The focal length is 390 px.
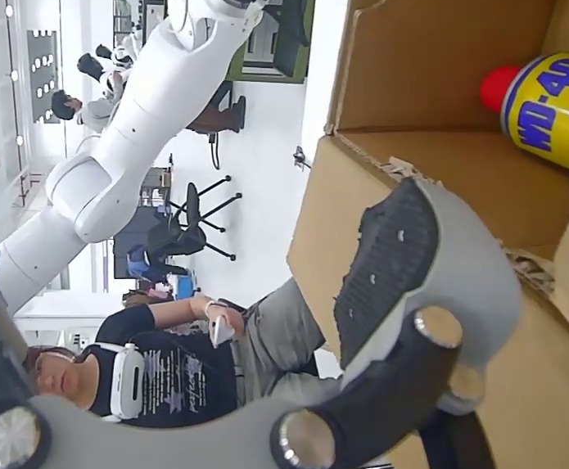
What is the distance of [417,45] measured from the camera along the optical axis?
277mm

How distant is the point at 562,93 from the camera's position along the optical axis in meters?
0.241

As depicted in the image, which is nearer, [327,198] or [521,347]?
[521,347]

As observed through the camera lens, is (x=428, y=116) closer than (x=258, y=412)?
No

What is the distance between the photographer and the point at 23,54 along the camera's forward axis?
5175 millimetres

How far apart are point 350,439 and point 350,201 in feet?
0.711

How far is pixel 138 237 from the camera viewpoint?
12.668 ft

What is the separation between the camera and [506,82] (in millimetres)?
276

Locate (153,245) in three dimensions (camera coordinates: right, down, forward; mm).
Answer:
(-1110, 111, 3274)

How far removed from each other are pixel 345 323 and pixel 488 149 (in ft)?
0.824

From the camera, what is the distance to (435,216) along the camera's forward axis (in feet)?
0.301

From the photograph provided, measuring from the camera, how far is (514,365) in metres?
0.174

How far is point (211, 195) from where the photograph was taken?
365.5cm

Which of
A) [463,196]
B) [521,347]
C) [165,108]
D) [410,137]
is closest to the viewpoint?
[521,347]

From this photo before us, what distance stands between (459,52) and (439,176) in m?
0.106

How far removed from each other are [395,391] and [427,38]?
27.1 centimetres

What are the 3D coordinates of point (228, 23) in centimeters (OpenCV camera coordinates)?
(-5.3, -22.0, 38.0)

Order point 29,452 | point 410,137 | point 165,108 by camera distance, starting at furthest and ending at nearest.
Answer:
point 165,108 → point 410,137 → point 29,452

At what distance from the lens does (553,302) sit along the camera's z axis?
0.161 meters

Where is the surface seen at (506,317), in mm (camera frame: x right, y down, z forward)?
(43, 16, 90)

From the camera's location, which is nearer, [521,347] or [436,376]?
[436,376]

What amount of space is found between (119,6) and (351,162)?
20.553 ft

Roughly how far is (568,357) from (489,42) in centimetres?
22.9
